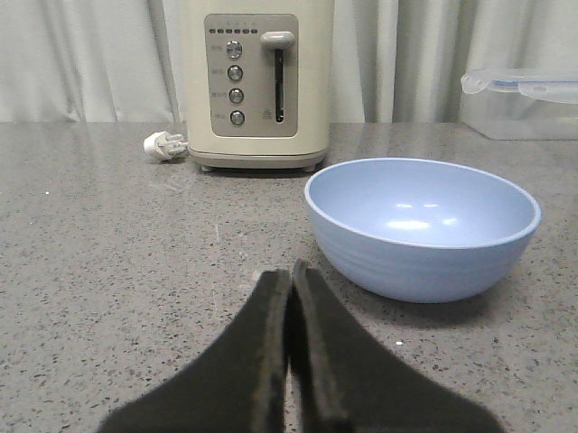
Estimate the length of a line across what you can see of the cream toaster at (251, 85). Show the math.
Real size: about 13.7 cm
Opposite edges: (184, 85), (328, 85)
Apparent size = 328 - 184 = 144 px
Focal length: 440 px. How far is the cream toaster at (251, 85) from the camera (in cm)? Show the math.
Depth = focal length * real size / apparent size = 440 * 13.7 / 144 = 41.9 cm
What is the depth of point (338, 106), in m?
0.673
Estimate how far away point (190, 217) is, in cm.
36.7
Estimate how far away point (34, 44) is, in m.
0.645
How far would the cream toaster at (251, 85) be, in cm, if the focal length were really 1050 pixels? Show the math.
Depth = focal length * real size / apparent size = 1050 * 13.7 / 144 = 99.9 cm
